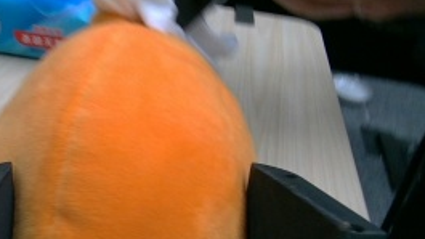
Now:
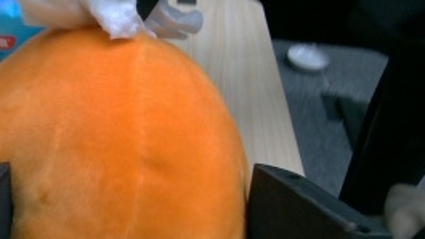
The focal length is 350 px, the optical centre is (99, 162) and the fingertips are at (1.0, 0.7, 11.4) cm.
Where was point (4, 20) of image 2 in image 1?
[76, 23]
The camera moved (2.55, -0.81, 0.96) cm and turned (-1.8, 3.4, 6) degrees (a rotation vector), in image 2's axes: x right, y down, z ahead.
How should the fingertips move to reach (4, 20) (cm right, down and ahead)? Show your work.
In image 1: (76, 23)
Lens distortion: small
With the camera's turn undone = (76, 23) rotated by (1.8, -3.4, -6) degrees = (39, 13)
Disparity in x = 39 - 4 = 35 px
Pixels from centre = 39 - 99 = -60 px
Depth = (focal length * move right - pixels from centre * move ahead) / disparity = (350 * 2.55 - (-60) * 0.96) / 35 = (892.5 - (-57.6)) / 35 = 950.1 / 35 = 27.1 cm
Right of the camera = (x - centre x) * depth / focal length = (4 - 99) * 27.1 / 350 = -7.4 cm
Down from the camera = (y - centre y) * depth / focal length = (20 - 162) * 27.1 / 350 = -11.0 cm
Offset = (right, down, depth) - fingertips = (-7.4, -11.0, 27.1) - (1.0, 0.7, 11.4) = (-8.4, -11.7, 15.7) cm
Would closing now pinch that exact spot? no
